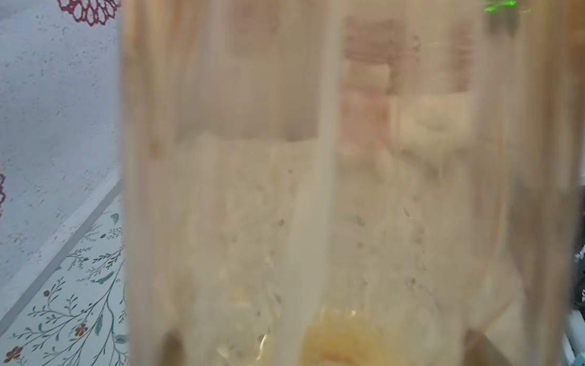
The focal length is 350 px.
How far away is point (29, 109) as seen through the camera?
1.787ft

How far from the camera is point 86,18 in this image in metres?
0.611

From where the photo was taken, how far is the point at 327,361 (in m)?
0.076

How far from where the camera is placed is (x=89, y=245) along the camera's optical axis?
0.610 meters

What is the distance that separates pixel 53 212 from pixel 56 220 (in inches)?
0.55

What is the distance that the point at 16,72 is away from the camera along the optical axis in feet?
1.697

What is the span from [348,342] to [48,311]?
0.579 m

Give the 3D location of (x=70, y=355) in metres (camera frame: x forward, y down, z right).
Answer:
(0.488, 0.194, -0.267)

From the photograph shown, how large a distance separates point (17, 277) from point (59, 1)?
387 millimetres

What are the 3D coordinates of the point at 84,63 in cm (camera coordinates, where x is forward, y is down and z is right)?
(61.8, -19.1, -34.5)

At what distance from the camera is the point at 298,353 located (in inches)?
2.92

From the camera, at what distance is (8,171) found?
52.9 centimetres

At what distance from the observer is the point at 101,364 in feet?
1.560

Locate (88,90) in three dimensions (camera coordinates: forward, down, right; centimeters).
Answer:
(63.4, -15.1, -34.4)

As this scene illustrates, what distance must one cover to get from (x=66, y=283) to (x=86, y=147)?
0.209 metres

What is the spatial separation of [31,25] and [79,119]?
146mm

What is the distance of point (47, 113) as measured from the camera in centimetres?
57.1
